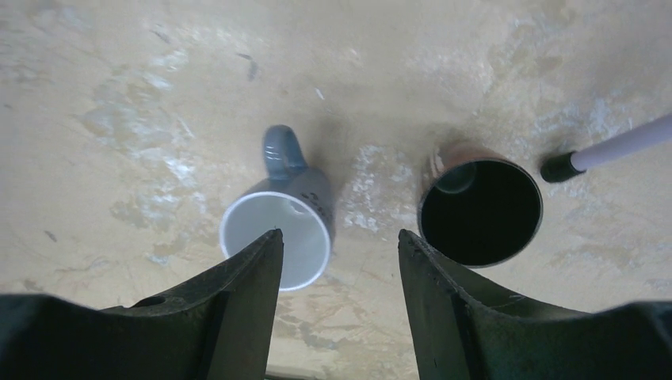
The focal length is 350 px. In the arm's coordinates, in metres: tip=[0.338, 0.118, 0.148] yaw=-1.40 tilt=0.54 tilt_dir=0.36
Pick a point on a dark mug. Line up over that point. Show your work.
Dark mug: at (480, 210)
Spot straight below the gripper: (358, 180)
Error right in the image ≈ 0.089 m
Error up in the image ≈ -0.012 m
Image right, in the arm's axes = (cos(yaw), sin(yaw)) = (cos(-1.40), sin(-1.40)) = (0.170, -0.985)
Image up, in the arm's axes = (-sin(yaw), cos(yaw)) = (0.985, 0.170)
Move = error right · image right + error up · image up = 0.089 · (0.170, -0.985) + (-0.012) · (0.985, 0.170) = (0.003, -0.090) m
New position = tip + move = (0.338, 0.118) + (0.003, -0.090) = (0.341, 0.028) m
Distance to move = √(0.003² + (-0.090)²) = 0.090 m
Lined up to begin with (within 0.02 m)? 0.090 ≥ 0.02, so no
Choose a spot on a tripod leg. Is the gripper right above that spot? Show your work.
Tripod leg: at (618, 146)
Spot straight below the gripper: (358, 180)
Error right in the image ≈ 0.159 m
Error up in the image ≈ 0.038 m
Image right, in the arm's axes = (cos(yaw), sin(yaw)) = (cos(-1.40), sin(-1.40)) = (0.170, -0.985)
Image up, in the arm's axes = (-sin(yaw), cos(yaw)) = (0.985, 0.170)
Move = error right · image right + error up · image up = 0.159 · (0.170, -0.985) + 0.038 · (0.985, 0.170) = (0.064, -0.150) m
New position = tip + move = (0.338, 0.118) + (0.064, -0.150) = (0.402, -0.032) m
Distance to move = √(0.064² + (-0.150)²) = 0.163 m
Lined up (within 0.02 m)? 0.163 ≥ 0.02, so no
